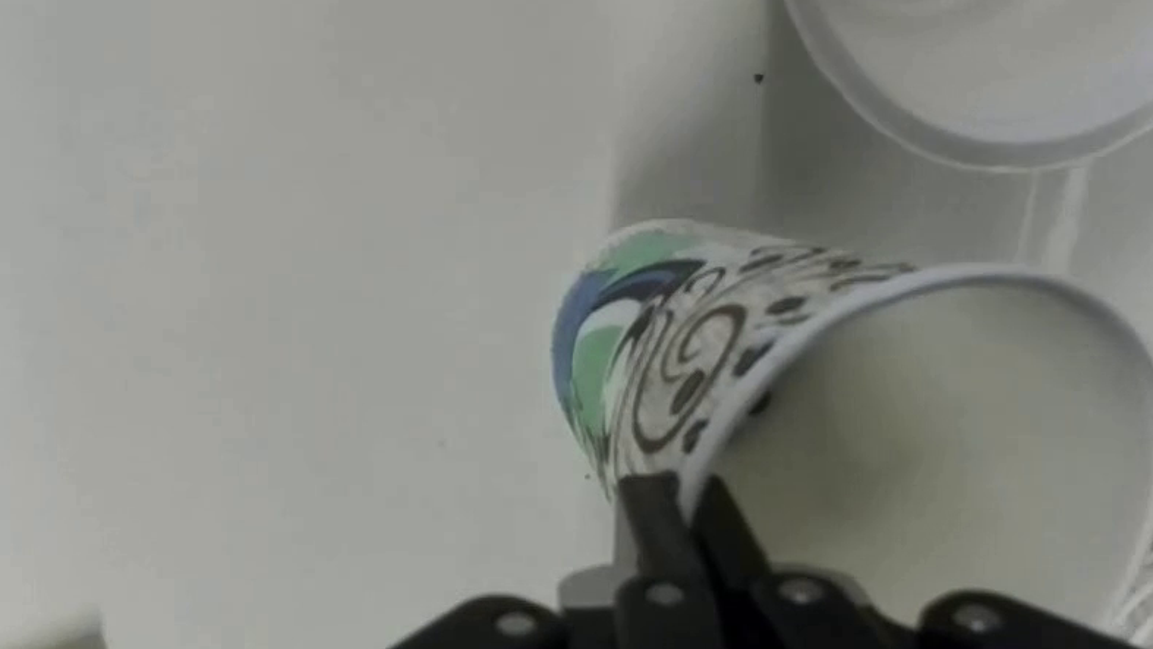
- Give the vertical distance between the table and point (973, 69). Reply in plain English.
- Its height is 2.1 centimetres.
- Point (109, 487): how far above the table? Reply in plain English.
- It's 0.0 centimetres up.
